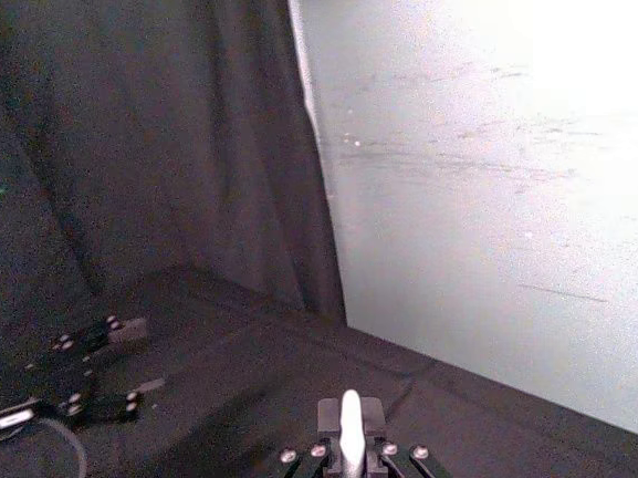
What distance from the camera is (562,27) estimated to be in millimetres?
552

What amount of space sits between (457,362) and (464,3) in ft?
2.081

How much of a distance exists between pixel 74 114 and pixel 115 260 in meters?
0.266

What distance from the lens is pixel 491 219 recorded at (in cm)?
71.0

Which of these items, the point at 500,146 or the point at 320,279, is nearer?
the point at 500,146

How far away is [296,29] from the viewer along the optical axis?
828mm

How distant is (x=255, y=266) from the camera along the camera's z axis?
951 mm

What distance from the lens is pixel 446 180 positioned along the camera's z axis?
0.742 metres

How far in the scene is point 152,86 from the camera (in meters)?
0.767

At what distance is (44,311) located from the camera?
2.472 ft

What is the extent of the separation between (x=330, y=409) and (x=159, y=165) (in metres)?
0.759

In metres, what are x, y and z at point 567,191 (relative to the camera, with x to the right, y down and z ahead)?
(0.354, -0.067, 0.617)

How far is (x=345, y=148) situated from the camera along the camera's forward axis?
870 millimetres

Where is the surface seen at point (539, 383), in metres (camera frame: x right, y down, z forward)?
(0.388, 0.255, 0.756)

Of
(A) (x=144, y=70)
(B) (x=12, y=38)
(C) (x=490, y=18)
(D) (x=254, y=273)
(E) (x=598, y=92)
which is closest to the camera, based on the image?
(E) (x=598, y=92)

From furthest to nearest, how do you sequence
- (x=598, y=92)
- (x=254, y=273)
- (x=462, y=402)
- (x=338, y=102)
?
(x=254, y=273) → (x=338, y=102) → (x=598, y=92) → (x=462, y=402)

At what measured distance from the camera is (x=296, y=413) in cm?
45.0

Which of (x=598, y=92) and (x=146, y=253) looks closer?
(x=598, y=92)

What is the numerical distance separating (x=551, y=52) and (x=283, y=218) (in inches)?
22.19

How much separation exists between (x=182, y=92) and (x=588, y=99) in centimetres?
64.5

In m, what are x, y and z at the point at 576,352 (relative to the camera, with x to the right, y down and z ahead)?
(0.415, 0.183, 0.692)

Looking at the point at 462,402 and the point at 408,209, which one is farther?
the point at 408,209

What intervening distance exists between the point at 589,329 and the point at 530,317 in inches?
3.49
